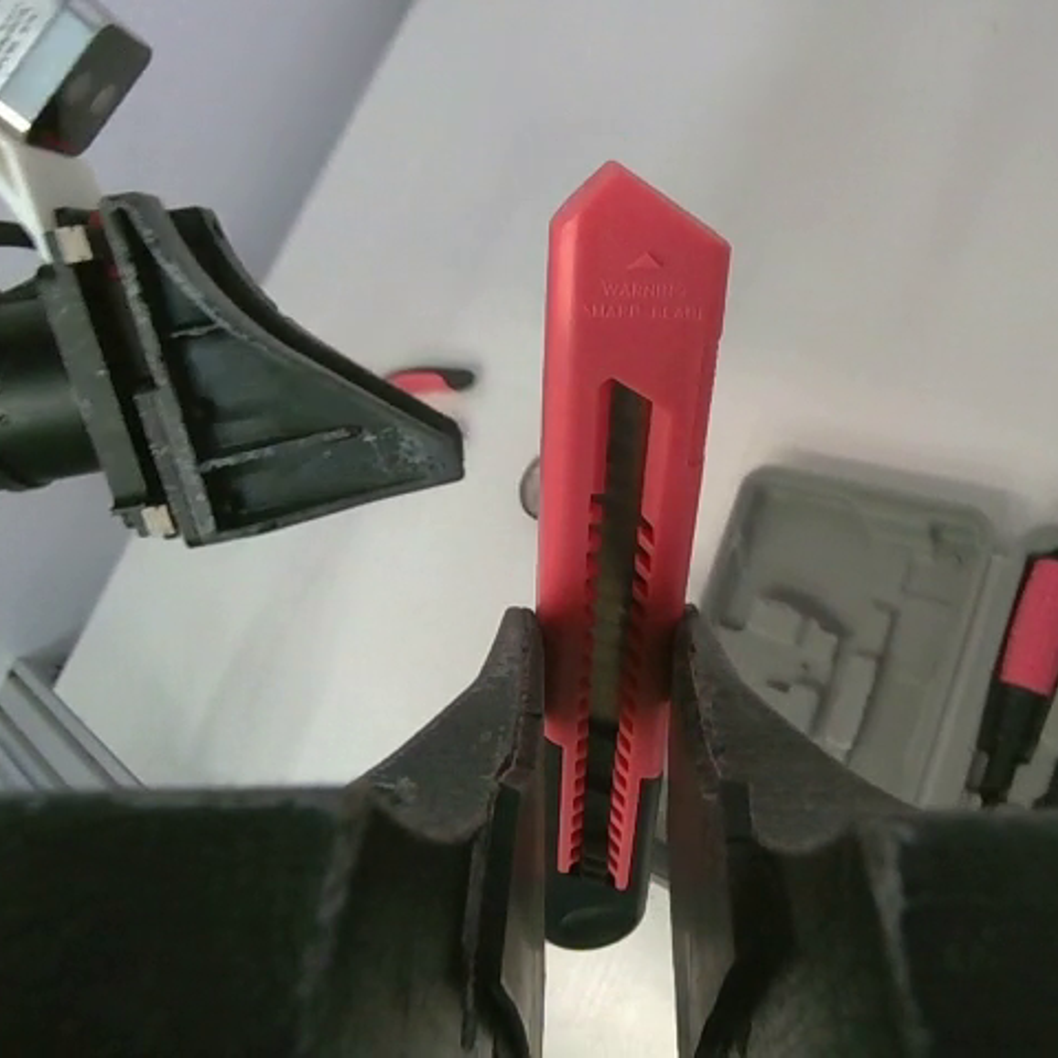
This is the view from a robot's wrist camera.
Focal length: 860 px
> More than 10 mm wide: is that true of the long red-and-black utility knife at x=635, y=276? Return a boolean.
True
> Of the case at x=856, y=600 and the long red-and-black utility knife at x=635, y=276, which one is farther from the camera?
The case.
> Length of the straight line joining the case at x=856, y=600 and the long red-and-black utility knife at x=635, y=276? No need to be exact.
~13 in.
